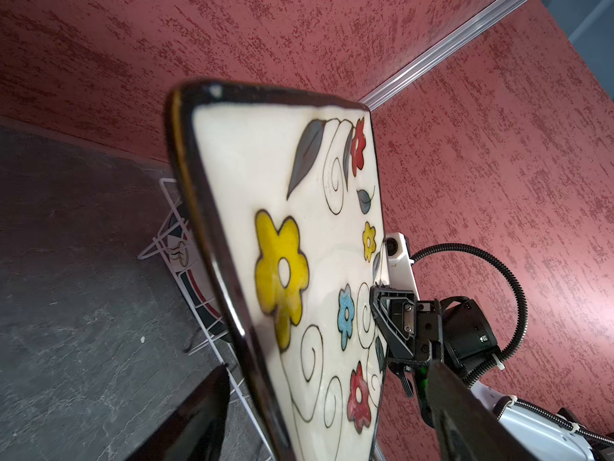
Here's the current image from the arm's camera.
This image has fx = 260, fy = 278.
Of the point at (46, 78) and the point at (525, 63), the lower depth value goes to the point at (46, 78).
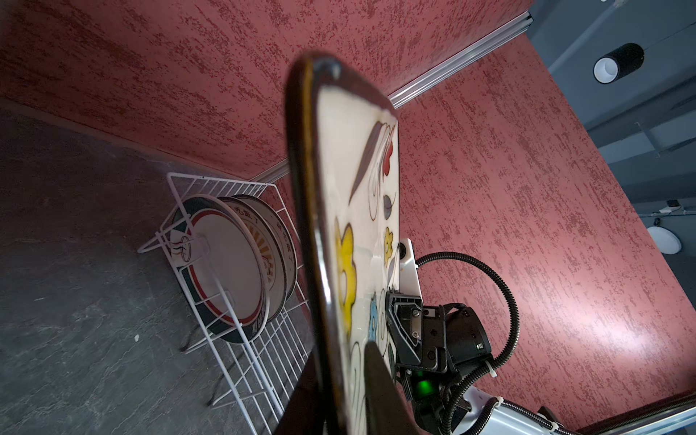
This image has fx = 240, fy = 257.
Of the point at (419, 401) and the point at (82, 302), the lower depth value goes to the point at (82, 302).
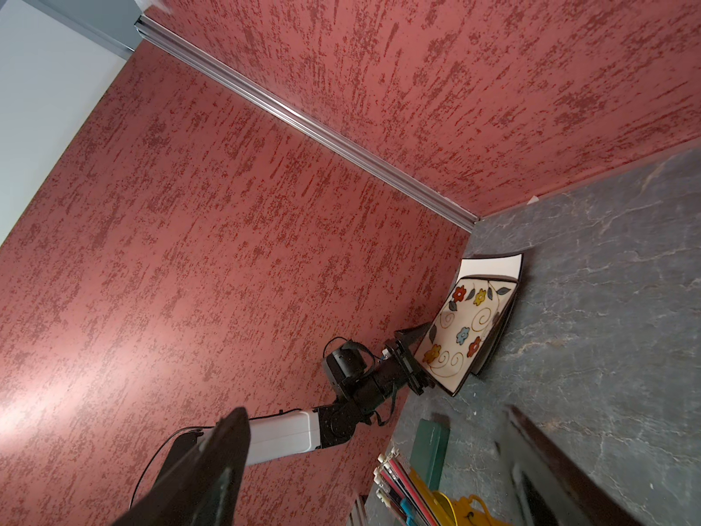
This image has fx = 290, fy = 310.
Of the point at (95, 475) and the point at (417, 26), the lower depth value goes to the point at (417, 26).
